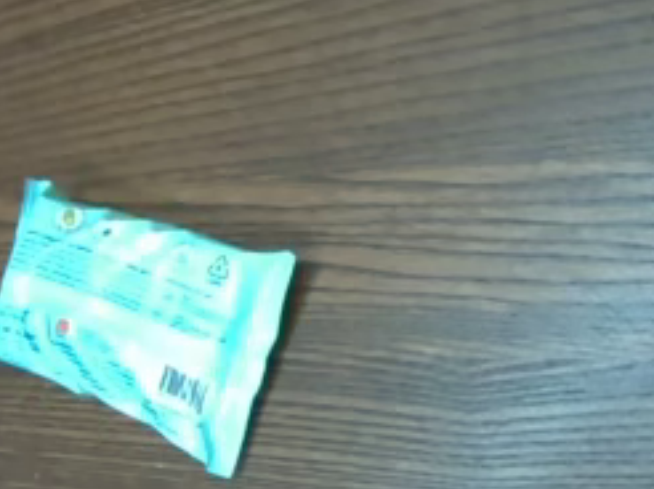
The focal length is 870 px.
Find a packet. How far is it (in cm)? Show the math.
Pixel: (134, 314)
Endpoints: (102, 401), (157, 223)
Span in the image = √((157 - 102)² + (401 - 223)²) = 186 px
Actual span ≈ 7.3 cm
Distance from the camera = focal length · actual span / span in the image = 870 · 7.3 / 186 = 34.1 cm
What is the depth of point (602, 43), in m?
0.326
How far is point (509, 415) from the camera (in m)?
0.308
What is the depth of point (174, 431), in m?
0.332
